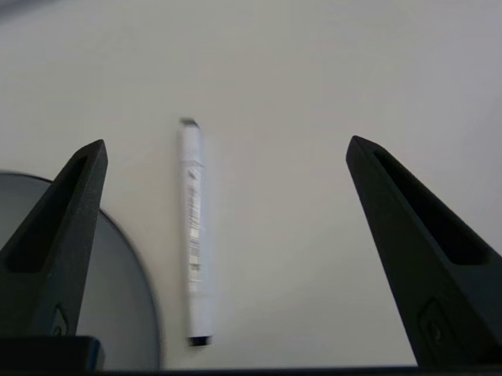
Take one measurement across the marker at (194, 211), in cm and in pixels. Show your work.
Real size ~ 16.2 cm
Edge pixels: (190, 118), (201, 345)
Size in pixels = sqrt((201 - 190)**2 + (345 - 118)**2) = 227 px
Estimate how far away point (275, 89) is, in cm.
31.7
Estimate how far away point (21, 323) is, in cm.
6.3
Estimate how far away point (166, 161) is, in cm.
28.6
